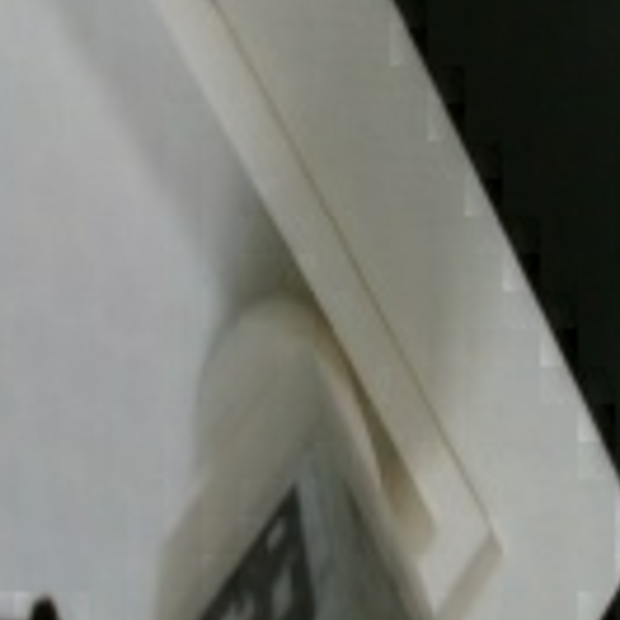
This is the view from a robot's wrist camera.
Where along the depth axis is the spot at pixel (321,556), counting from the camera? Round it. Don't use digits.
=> Nine centimetres
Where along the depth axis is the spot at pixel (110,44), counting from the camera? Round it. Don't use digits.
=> Fourteen centimetres
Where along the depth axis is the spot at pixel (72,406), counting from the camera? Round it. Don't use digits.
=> Fourteen centimetres
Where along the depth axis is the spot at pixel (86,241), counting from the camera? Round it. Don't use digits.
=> Fourteen centimetres
